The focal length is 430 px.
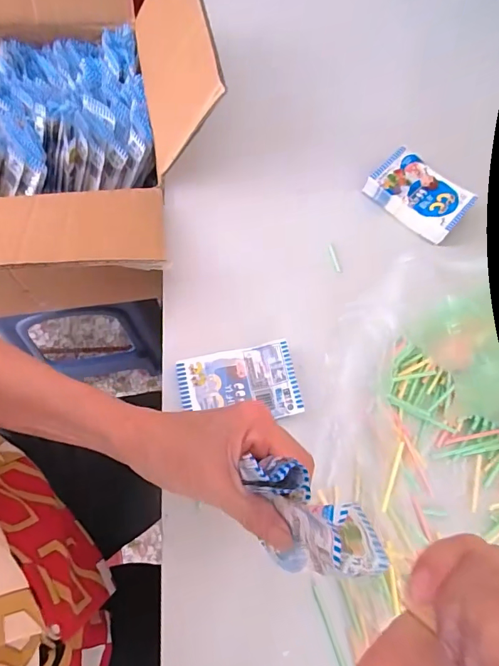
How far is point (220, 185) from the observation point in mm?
523

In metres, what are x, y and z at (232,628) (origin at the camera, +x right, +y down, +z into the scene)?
(-0.014, 0.234, 0.342)

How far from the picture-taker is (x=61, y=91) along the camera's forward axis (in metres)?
0.542

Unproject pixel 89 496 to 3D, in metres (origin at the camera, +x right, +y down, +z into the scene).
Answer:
(-0.199, 0.204, 0.537)

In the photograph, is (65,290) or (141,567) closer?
(141,567)

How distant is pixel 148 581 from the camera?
1.744ft

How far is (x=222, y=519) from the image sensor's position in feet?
1.150

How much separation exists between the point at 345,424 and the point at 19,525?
277 mm

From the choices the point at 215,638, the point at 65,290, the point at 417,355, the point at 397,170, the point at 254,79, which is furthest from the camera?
the point at 254,79

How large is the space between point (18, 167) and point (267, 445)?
416 mm

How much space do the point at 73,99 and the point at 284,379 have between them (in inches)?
17.46

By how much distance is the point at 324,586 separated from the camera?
0.340 meters

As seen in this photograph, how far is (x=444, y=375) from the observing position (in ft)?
1.355

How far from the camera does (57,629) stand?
30.8 cm

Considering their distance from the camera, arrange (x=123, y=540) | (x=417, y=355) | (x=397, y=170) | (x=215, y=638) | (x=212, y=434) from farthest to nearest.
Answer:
1. (x=123, y=540)
2. (x=397, y=170)
3. (x=417, y=355)
4. (x=215, y=638)
5. (x=212, y=434)

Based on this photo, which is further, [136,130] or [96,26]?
[96,26]

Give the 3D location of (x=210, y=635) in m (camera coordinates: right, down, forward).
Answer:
(-0.031, 0.238, 0.340)

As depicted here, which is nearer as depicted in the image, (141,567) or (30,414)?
(30,414)

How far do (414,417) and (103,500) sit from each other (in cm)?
38.5

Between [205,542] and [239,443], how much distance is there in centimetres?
14.2

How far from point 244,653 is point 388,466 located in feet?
0.612

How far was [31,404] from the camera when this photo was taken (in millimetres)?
282

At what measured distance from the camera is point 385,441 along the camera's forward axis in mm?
380
